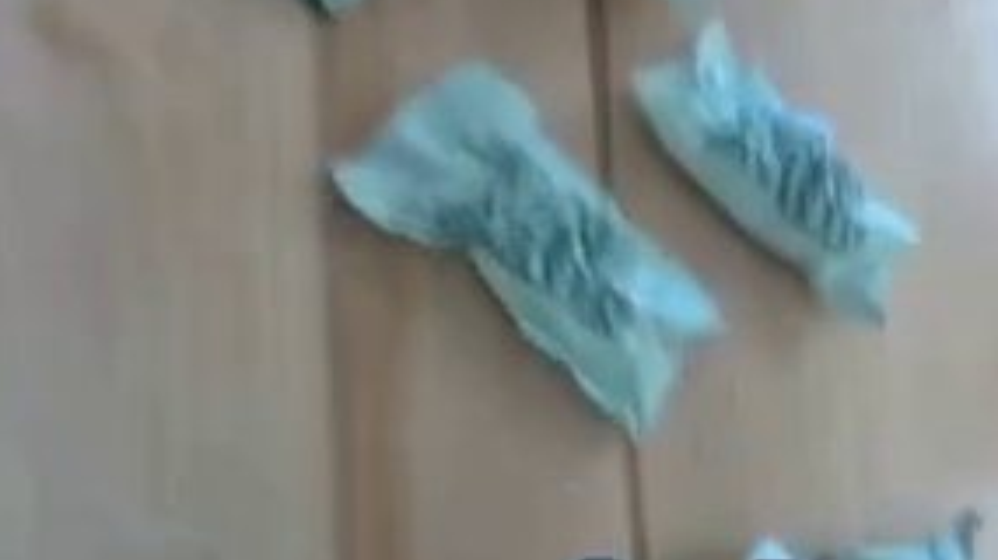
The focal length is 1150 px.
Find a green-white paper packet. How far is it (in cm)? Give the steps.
Position in the image: (460, 183)
Edge pixels: (397, 116), (684, 351)
Size in pixels = √((684 - 397)² + (351 - 116)²) = 371 px
Physical size ≈ 5.4 cm
Distance = focal length × physical size / size in pixels = 1150 × 5.4 / 371 = 16.7 cm
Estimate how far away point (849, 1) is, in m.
0.206
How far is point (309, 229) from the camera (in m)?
0.157
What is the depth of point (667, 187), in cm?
18.2
